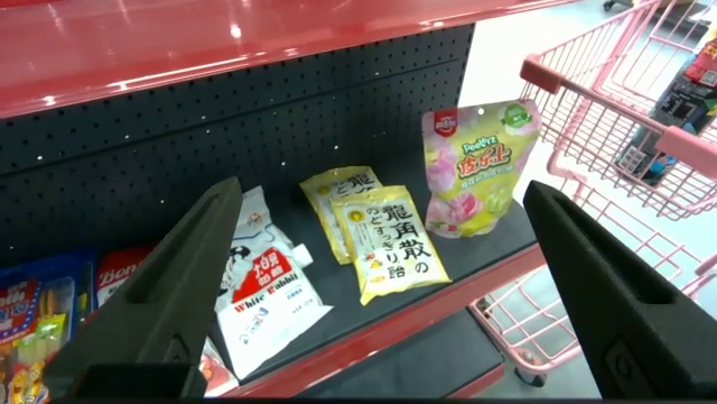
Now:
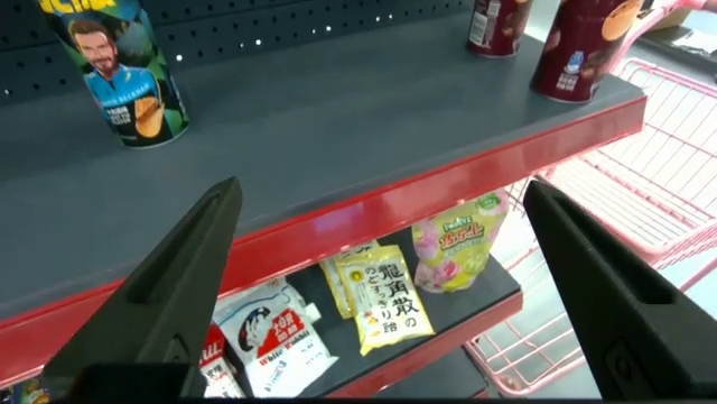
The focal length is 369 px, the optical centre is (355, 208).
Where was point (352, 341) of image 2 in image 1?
[350, 290]
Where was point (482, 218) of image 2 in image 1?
[509, 138]
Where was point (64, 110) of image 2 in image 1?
out of view
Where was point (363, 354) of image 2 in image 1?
[364, 303]
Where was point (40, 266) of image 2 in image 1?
out of view
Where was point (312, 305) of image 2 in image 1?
[301, 247]
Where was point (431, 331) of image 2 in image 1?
[447, 278]
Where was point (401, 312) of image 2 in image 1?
[410, 256]
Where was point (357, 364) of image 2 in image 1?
[357, 315]
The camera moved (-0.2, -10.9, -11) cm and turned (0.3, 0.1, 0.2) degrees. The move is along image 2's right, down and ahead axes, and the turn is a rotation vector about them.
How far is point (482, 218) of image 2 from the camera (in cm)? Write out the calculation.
Match in image 1: (509, 138)
Lens distortion: small
Corrected for the turn = (509, 138) rotated by (-0.3, -0.1, -0.2) degrees = (508, 140)
Shift in y = 140 - 218 = -78 px
Pixels from centre = 140 - 208 = -68 px
Depth = (focal length * move down - pixels from centre * move ahead) / shift = (369 * (-10.9) - (-68) * (-11)) / (-78) = (-4022.1 - 748) / (-78) = -4770.1 / (-78) = 61.2 cm
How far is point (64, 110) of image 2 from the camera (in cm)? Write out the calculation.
Match in image 1: out of view, so can't triangulate
Depth ~ 38.7 cm
